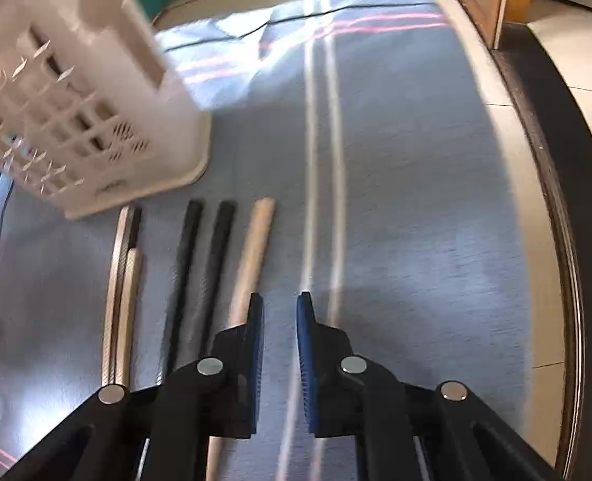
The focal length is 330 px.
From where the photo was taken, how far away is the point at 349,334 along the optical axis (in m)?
0.135

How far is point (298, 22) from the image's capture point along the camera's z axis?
205mm

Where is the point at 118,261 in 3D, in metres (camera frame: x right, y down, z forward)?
(-0.111, 0.015, 0.183)

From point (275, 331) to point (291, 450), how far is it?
56mm

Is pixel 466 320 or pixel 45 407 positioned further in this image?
pixel 45 407

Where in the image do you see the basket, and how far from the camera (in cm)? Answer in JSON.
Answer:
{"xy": [75, 116], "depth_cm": 13.0}

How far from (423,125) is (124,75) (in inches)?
5.87

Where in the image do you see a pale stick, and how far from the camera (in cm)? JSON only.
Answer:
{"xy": [253, 248], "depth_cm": 15.8}

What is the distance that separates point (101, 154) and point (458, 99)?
20.3 centimetres

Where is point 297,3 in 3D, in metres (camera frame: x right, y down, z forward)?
(0.003, -0.190, 0.212)

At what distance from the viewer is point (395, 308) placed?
0.130 meters

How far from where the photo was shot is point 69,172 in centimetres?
16.9

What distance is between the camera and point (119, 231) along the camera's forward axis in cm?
19.2

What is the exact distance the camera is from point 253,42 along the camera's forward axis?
21.6 cm

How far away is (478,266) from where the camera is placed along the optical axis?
0.120m

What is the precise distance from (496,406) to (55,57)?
0.754 ft

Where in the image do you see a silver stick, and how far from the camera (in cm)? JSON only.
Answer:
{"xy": [118, 290], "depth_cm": 17.6}

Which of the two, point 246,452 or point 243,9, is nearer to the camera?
point 246,452

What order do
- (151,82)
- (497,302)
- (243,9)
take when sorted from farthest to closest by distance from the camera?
(243,9)
(151,82)
(497,302)

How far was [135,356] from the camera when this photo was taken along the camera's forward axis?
0.520ft
